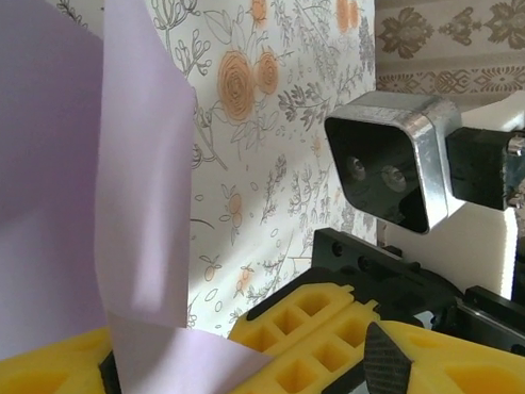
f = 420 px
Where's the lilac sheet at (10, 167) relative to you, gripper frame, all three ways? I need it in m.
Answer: left: 0.072, up: 0.024, forward: 0.043
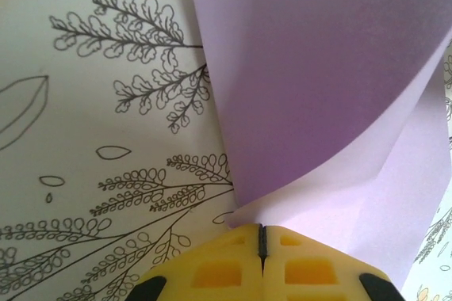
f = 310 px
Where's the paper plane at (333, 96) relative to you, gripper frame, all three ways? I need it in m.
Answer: right: 0.020, up: 0.042, forward: 0.012
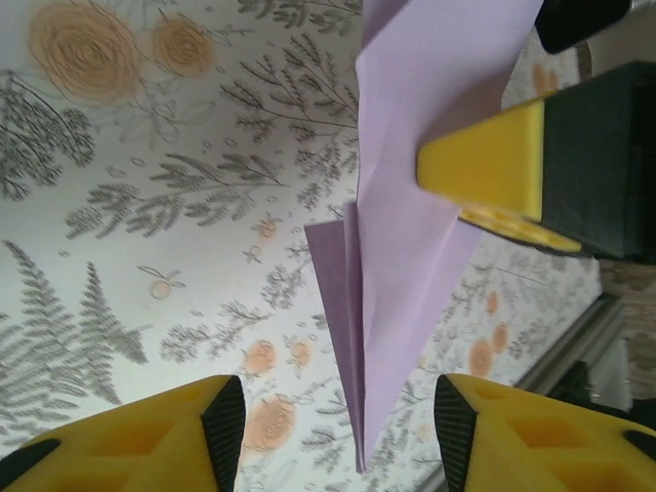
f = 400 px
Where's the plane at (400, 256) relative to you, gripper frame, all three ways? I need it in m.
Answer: right: 0.021, up: 0.012, forward: 0.047
